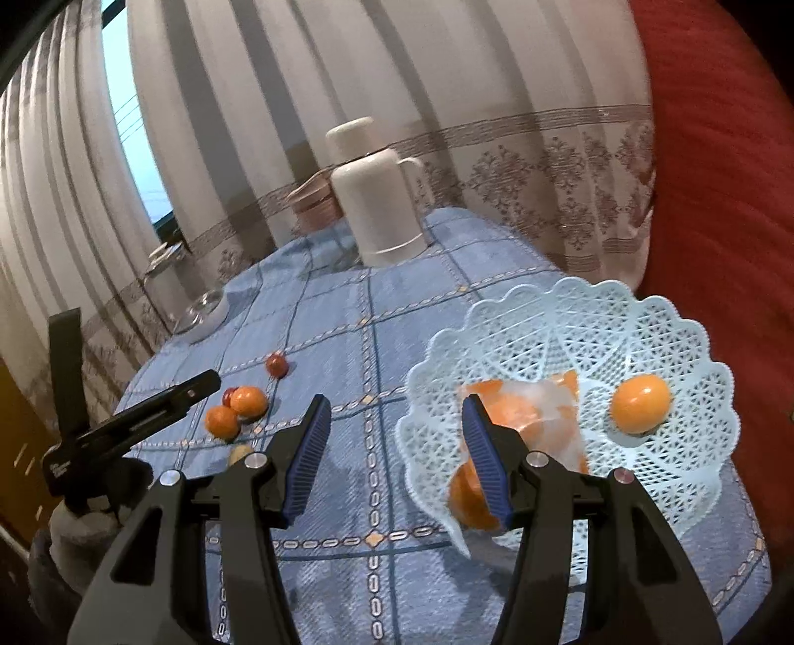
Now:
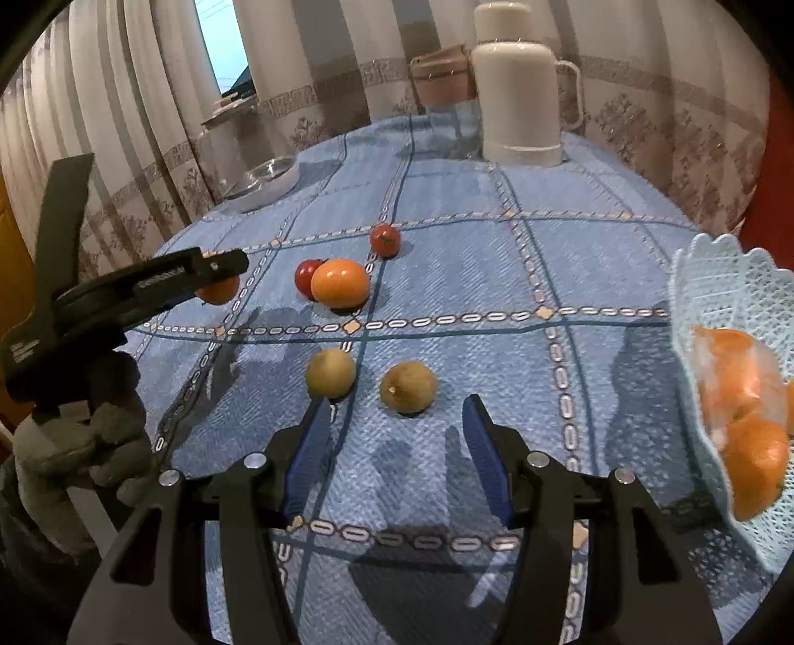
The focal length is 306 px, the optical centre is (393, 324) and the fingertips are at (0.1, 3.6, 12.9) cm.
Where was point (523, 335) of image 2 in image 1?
[352, 418]
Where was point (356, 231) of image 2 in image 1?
[262, 359]
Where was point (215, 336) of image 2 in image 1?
[181, 446]
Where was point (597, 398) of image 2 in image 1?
[393, 452]
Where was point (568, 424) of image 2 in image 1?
[372, 472]
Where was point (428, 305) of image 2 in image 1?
[300, 408]
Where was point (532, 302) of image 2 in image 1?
[362, 393]
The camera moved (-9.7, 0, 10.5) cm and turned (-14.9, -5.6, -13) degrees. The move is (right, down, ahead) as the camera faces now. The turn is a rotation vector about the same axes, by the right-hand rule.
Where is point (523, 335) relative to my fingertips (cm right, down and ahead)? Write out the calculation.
In image 1: (352, 418)
Lens distortion: too large to triangulate
Estimated depth ≈ 16.7 cm
Right of the camera ≈ 7.6 cm
Down from the camera ≈ 0.6 cm
Offset = (right, down, depth) - fingertips = (7.6, 0.6, 16.7) - (0.1, 3.6, 12.9) = (7.5, -3.0, 3.8) cm
Would closing now pinch that exact spot? no
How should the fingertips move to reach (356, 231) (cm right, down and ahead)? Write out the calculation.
In image 1: (262, 359)
Lens distortion: too large to triangulate
Estimated depth ≈ 29.4 cm
Right of the camera ≈ -3.7 cm
Down from the camera ≈ -9.2 cm
Offset = (right, down, depth) - fingertips = (-3.7, -9.2, 29.4) - (0.1, 3.6, 12.9) = (-3.8, -12.8, 16.5) cm
Would closing now pinch that exact spot? no
